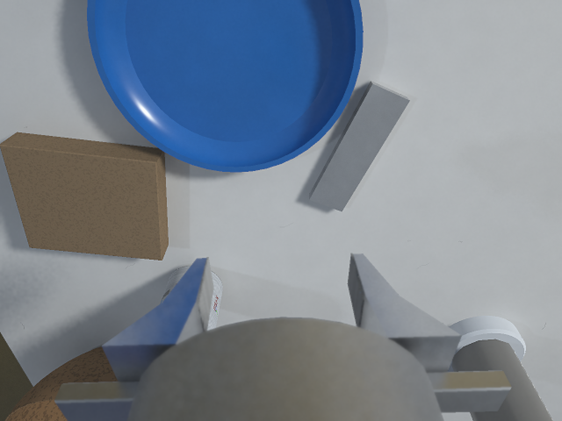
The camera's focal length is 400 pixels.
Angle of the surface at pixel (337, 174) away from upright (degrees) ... 90
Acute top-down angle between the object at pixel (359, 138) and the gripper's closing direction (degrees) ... 66
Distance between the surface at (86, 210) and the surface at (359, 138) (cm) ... 22
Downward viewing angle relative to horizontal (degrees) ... 56
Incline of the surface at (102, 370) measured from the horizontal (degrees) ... 69
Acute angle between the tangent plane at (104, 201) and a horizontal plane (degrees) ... 0
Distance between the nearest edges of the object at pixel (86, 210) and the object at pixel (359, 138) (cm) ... 12
